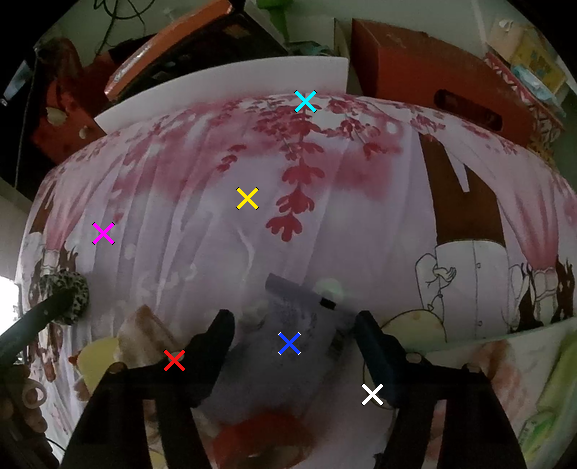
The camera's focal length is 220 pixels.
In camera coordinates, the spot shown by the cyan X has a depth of 189 millimeters.
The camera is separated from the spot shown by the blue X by 122 millimeters.
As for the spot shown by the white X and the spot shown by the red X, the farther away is the spot shown by the white X.
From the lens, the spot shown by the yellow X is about 156 millimeters away.
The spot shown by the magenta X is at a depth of 161 millimeters.
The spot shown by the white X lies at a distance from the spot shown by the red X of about 111 millimeters.
